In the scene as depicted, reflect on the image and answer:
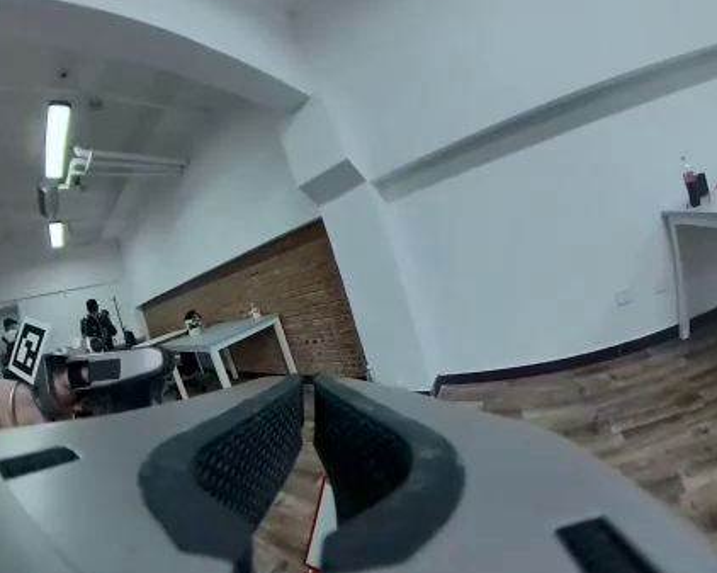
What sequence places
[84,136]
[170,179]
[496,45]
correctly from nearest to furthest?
[496,45], [84,136], [170,179]

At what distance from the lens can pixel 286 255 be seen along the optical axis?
2188 mm

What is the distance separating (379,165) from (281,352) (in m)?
1.939

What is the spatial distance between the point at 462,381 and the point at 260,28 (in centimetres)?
266.9

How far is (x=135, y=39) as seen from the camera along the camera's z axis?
490mm

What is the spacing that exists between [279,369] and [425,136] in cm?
242.0

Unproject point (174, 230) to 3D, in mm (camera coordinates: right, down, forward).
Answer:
(-2442, -706, 2823)

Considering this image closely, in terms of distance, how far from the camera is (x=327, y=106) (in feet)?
4.453

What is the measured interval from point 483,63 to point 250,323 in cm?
265.3

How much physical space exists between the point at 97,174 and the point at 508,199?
372.0cm

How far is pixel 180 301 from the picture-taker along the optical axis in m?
3.326

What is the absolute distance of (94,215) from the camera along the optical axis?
9.579 ft

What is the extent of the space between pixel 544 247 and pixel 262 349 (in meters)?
2.574

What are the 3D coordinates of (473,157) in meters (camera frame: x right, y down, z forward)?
(0.698, -0.732, 1.372)

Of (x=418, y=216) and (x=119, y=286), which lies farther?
(x=119, y=286)

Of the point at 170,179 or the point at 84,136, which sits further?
the point at 170,179

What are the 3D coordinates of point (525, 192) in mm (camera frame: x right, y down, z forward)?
(959, -492, 1305)

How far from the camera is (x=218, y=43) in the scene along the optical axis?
754mm

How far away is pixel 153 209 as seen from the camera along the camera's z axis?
119.45 inches

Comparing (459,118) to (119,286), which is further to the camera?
(119,286)

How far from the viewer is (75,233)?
10.102ft

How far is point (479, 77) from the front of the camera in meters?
1.104

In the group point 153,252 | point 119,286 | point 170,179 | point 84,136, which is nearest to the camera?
point 84,136
